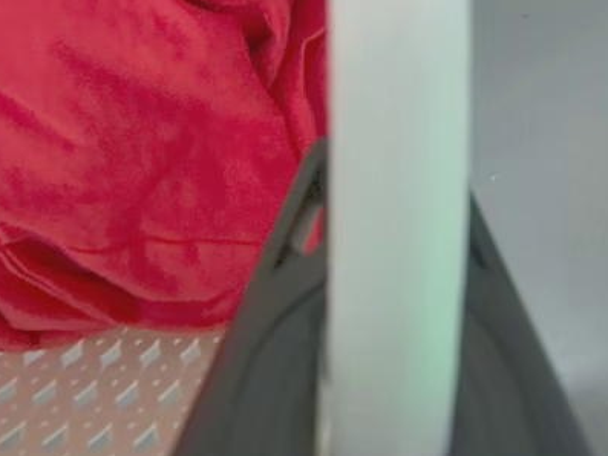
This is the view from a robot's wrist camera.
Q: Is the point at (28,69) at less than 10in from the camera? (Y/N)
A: Y.
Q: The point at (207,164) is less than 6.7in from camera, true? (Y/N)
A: N.
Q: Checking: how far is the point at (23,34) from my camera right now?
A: About 7.9in.
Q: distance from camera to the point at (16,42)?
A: About 7.9in.
